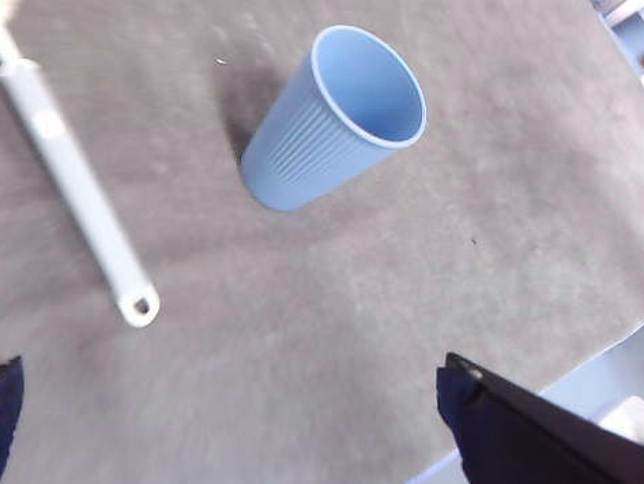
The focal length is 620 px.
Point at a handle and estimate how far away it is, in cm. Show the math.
Position in the image: (136, 297)
Opposite edges: (12, 59), (149, 323)
Apparent size = √((149 - 12)² + (323 - 59)²) = 297 px
Physical size ≈ 17.0 cm
Distance = focal length · physical size / apparent size = 620 · 17.0 / 297 = 35.5 cm
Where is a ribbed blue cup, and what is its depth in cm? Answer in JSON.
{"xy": [339, 142], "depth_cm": 34.5}
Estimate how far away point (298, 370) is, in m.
0.384
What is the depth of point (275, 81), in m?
0.489
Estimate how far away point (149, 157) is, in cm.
39.8
